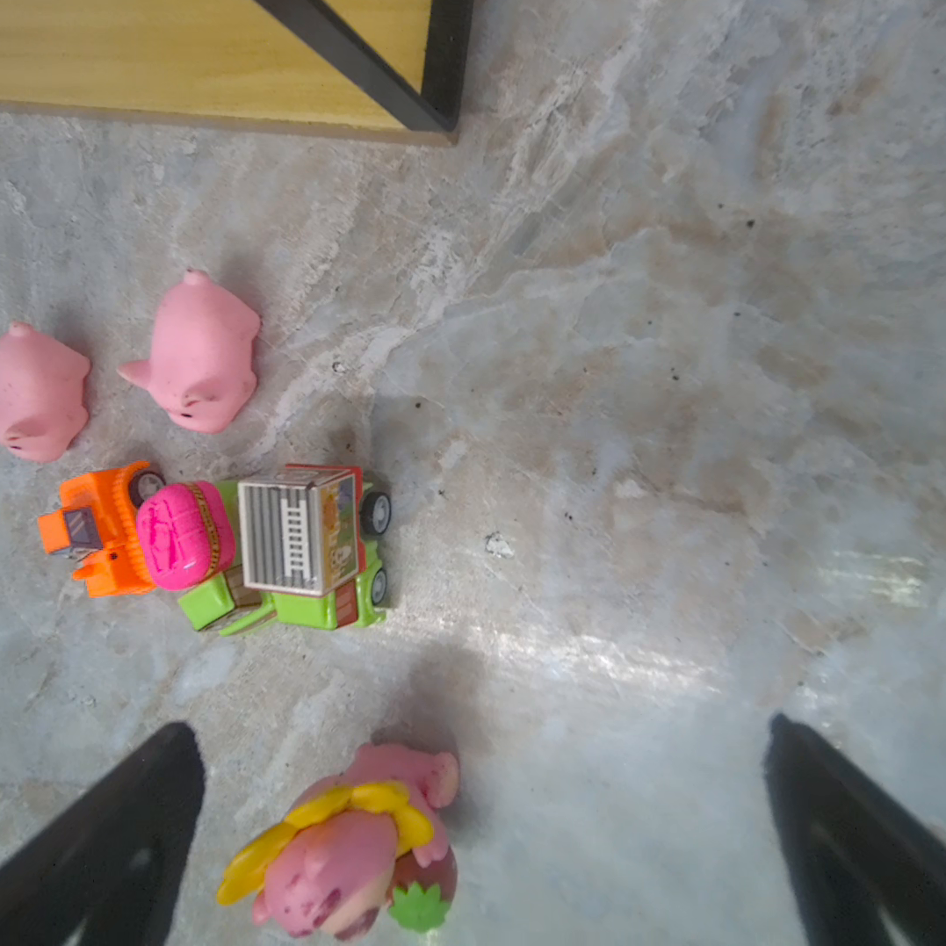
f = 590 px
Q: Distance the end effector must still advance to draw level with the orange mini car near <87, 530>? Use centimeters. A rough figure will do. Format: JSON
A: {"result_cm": 10}
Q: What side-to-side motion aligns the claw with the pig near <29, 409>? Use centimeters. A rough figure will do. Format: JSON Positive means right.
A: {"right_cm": -16}
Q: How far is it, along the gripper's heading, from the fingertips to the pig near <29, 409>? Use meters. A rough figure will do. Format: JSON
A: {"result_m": 0.13}
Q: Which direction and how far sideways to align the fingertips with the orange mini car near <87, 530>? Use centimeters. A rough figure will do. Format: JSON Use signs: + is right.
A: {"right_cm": -13}
